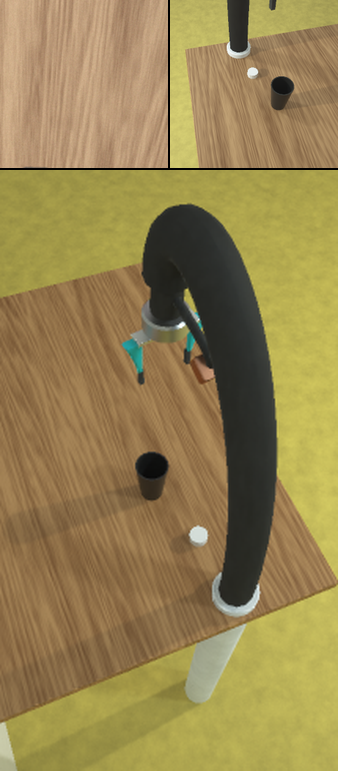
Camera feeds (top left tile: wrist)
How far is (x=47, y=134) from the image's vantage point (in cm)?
59.0

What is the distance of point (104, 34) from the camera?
50.5 centimetres

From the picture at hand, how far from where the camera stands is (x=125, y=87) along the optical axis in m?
0.538

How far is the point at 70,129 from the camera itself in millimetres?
582
